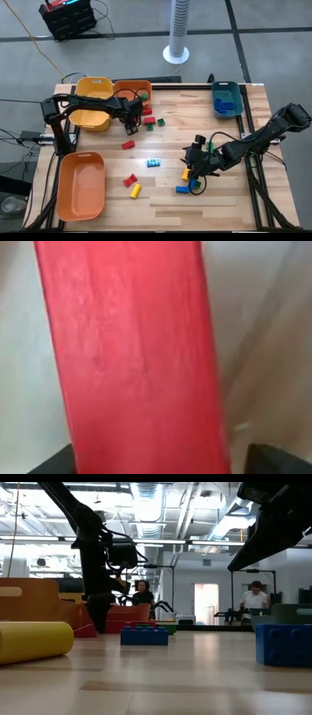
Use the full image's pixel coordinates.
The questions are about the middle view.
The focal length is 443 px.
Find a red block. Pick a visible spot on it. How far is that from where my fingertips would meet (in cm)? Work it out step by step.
Where the fingertips would meet: pixel (172, 464), depth ≈ 11.0 cm
Red block: pixel (131, 342), depth ≈ 8.0 cm
Ahead = object depth - fingertip depth = 8.0 - 11.0 = -3.0 cm
Right of the fingertips ≈ -1.0 cm
Down from the fingertips ≈ -2.7 cm
Total distance = sqrt(ahead^2 + right^2 + down^2) = sqrt((-3.0)^2 + (-1.0)^2 + (-2.7)^2) = 4.2 cm
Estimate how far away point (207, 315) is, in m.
0.08
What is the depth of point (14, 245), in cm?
11.1
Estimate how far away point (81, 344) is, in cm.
8.1
